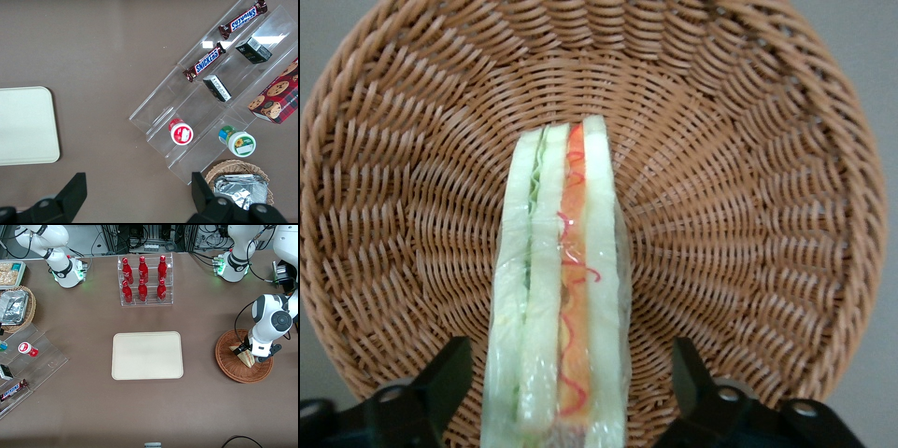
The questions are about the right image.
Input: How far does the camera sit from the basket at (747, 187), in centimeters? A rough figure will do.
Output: 21 cm
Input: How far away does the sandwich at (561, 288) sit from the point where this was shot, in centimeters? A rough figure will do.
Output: 14 cm
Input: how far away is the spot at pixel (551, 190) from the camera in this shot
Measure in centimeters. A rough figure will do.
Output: 16 cm
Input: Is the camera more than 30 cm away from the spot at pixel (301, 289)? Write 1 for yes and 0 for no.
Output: 0
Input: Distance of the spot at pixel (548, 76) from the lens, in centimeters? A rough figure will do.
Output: 20 cm
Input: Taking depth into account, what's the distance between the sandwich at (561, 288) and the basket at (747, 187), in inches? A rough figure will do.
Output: 5 in
